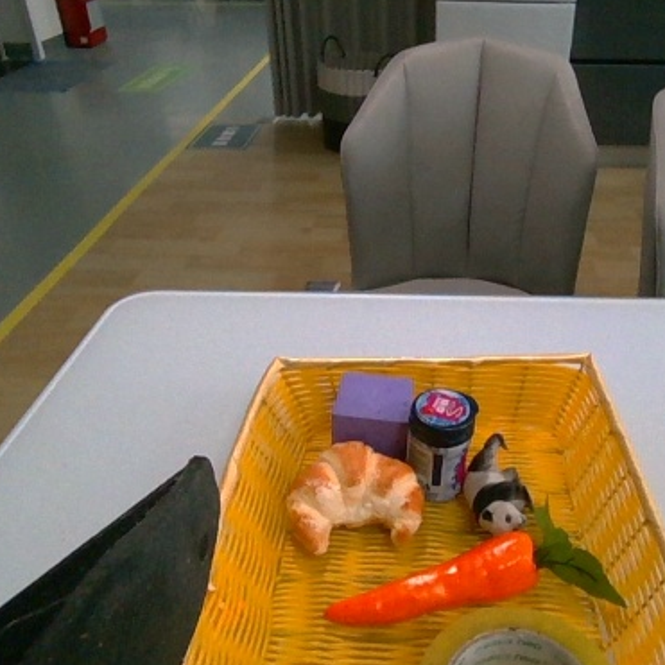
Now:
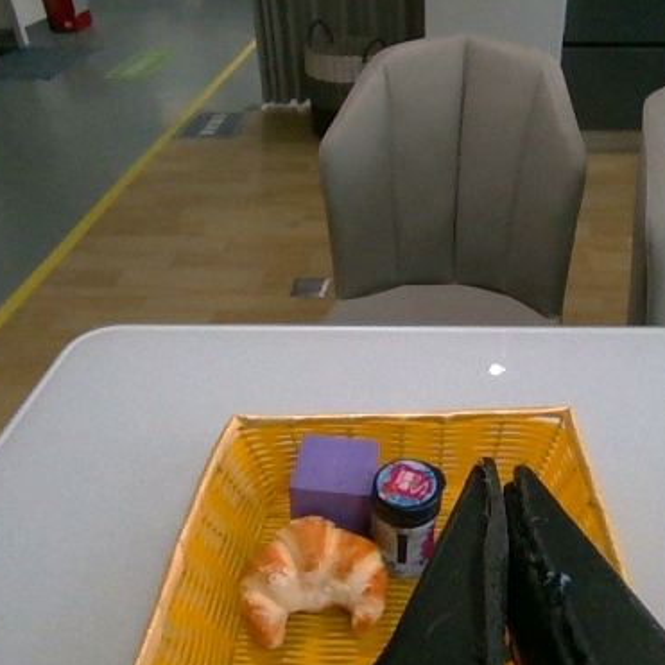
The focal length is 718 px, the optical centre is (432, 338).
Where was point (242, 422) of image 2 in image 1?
[284, 363]
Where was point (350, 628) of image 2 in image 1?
[388, 541]
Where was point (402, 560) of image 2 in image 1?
[436, 482]
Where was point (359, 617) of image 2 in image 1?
[398, 528]
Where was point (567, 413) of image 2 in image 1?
[588, 359]
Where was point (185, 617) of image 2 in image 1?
[240, 520]
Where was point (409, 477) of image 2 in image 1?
[445, 403]
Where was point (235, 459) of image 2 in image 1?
[278, 396]
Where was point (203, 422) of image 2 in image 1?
[240, 374]
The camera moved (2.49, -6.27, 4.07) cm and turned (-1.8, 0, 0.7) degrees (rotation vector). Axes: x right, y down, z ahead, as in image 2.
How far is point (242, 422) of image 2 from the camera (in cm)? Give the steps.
Same point in image 1: (284, 363)
Lens distortion: small
Without the rotation = (284, 363) rotated by (1.8, 0, -0.7) degrees = (284, 342)
Disparity in y = 342 - 422 = -80 px
Pixels from centre = 342 - 338 = 4 px
Depth = (focal length · move down - pixels from centre · move ahead) / disparity = (718 · (-6.27) - 4 · 4.07) / (-80) = (-4501.86 - 16.28) / (-80) = -4518.14 / (-80) = 56.5 cm
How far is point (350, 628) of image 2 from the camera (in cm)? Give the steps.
Same point in image 1: (388, 541)
Lens distortion: small
Without the rotation = (388, 541) rotated by (1.8, 0, -0.7) degrees = (391, 517)
Disparity in y = 517 - 628 = -111 px
Pixels from centre = 517 - 338 = 179 px
Depth = (focal length · move down - pixels from centre · move ahead) / disparity = (718 · (-6.27) - 179 · 4.07) / (-111) = (-4501.86 - 728.53) / (-111) = -5230.39 / (-111) = 47.1 cm
